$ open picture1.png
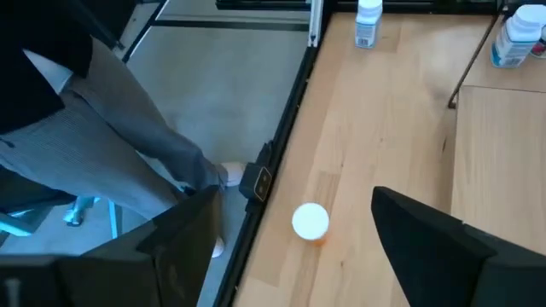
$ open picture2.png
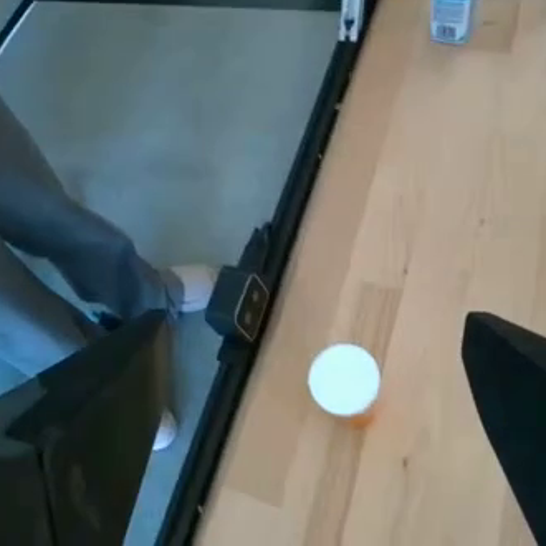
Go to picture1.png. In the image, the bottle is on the right.
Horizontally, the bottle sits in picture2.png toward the right.
